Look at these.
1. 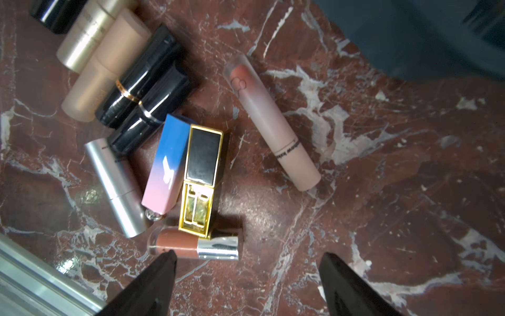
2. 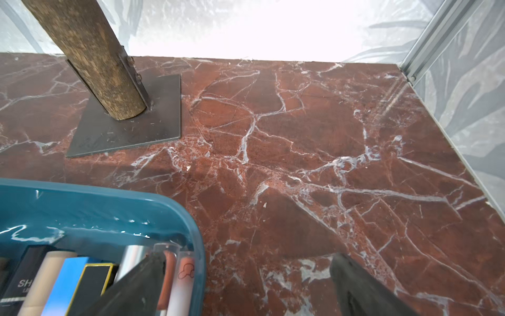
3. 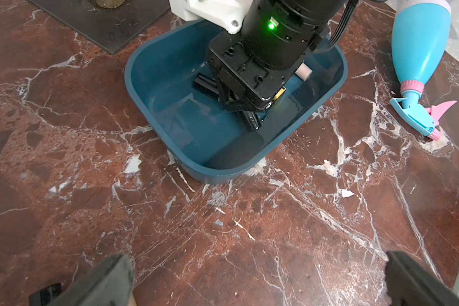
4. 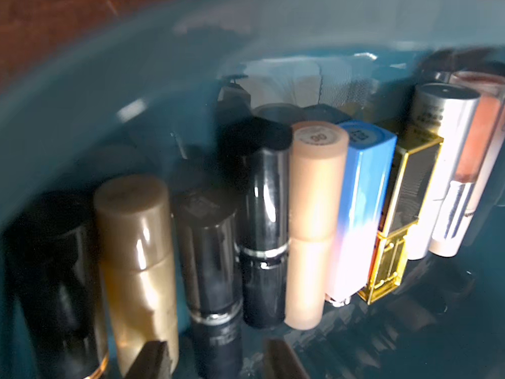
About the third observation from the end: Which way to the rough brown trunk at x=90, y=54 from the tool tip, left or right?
left
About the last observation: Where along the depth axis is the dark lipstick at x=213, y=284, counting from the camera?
approximately 110 mm
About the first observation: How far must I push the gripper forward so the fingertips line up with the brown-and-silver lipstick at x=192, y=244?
approximately 32 mm
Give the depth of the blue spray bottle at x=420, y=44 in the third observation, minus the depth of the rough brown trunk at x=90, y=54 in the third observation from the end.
222 mm
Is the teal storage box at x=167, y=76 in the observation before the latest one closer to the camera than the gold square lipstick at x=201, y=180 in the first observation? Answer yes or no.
no
